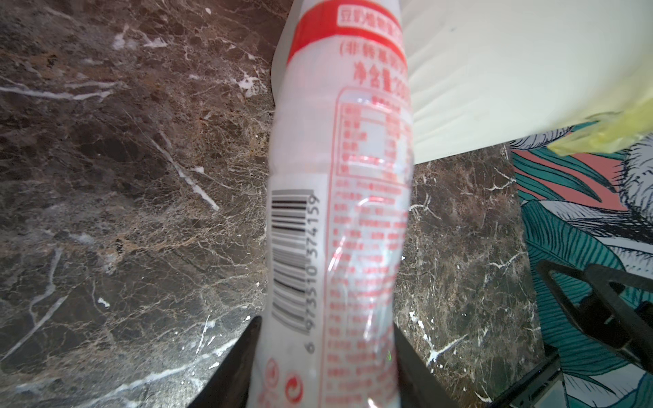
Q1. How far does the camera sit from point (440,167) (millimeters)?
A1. ~443 mm

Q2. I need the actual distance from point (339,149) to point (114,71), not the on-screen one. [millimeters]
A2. ~264 mm

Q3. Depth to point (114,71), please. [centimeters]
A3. ~20.7 cm

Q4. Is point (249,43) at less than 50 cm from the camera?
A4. yes

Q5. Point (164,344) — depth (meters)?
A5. ~0.197 m

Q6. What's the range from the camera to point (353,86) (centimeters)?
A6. ~5.6 cm

